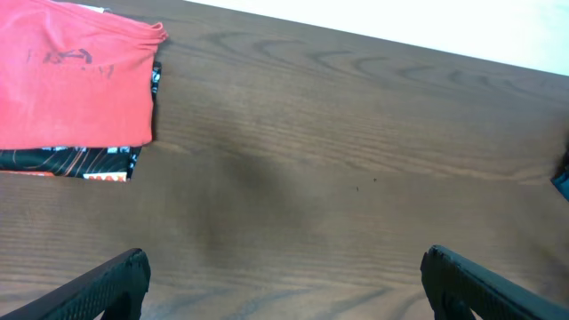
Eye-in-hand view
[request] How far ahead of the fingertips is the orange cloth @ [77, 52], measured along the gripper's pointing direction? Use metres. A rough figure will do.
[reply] About 0.34m, forward only.
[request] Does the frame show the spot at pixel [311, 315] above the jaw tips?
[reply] No.
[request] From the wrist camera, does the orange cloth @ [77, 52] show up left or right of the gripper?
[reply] Left, no doubt.
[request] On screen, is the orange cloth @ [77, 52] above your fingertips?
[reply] Yes.
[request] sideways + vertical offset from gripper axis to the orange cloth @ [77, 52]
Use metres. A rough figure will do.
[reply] It's 0.28m to the left and 0.03m up.
